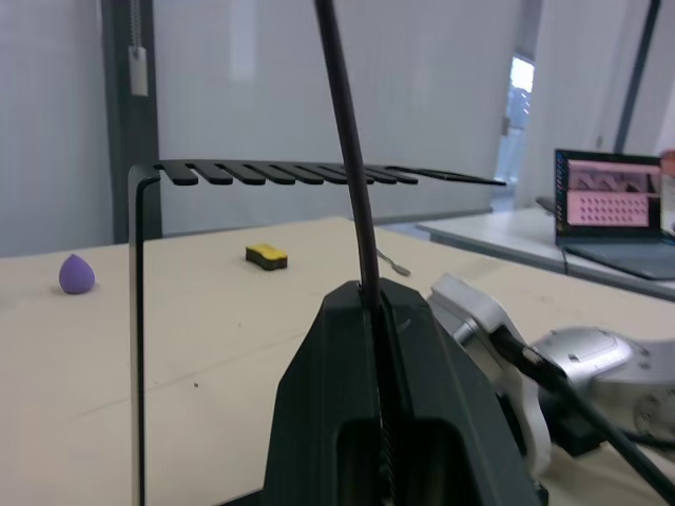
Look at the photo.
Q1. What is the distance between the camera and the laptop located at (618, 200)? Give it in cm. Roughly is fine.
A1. 95 centimetres

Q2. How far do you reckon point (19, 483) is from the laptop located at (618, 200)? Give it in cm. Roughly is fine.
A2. 114 centimetres

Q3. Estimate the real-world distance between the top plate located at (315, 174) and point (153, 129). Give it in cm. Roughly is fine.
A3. 75 centimetres

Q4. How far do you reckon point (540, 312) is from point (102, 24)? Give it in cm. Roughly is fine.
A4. 83 centimetres

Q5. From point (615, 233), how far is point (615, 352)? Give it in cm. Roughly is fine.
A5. 89 centimetres

